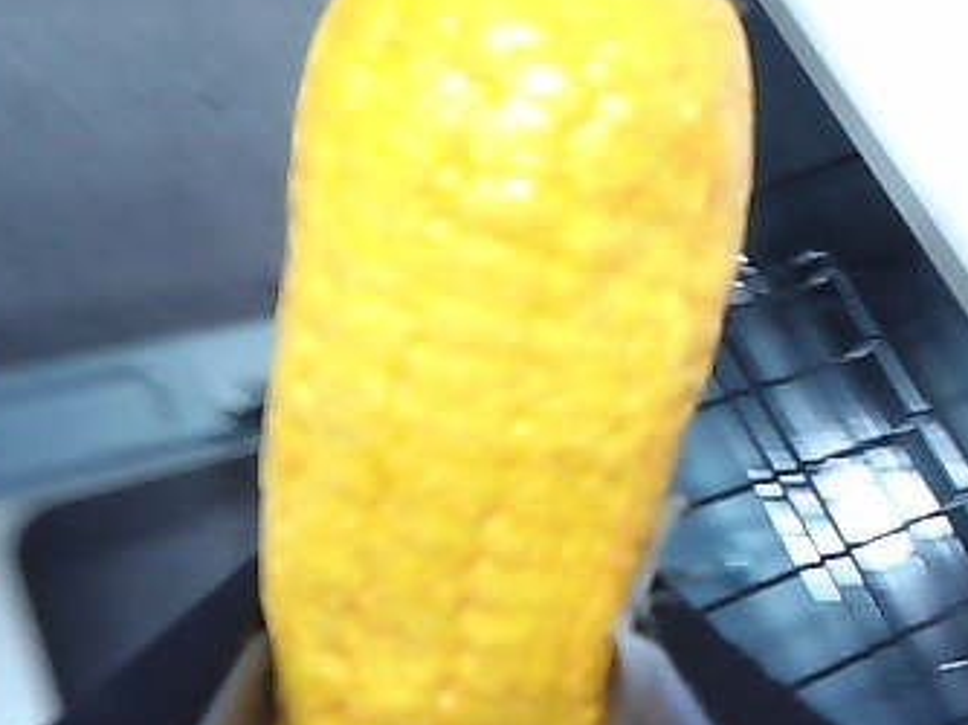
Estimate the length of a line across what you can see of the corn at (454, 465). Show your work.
Real span ≈ 3.4 cm
Opposite edges: (263, 446), (666, 488)
Apparent span = √((666 − 263)² + (488 − 446)²) = 405 px
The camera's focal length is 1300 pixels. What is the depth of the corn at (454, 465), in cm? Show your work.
Depth = focal length × real span ÷ apparent span = 1300 × 3.4 ÷ 405 = 10.9 cm
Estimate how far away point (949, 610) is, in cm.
37.6
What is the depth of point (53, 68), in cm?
41.0
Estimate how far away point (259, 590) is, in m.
0.122
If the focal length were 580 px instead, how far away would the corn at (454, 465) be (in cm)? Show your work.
Depth = focal length × real span ÷ apparent span = 580 × 3.4 ÷ 405 = 4.9 cm
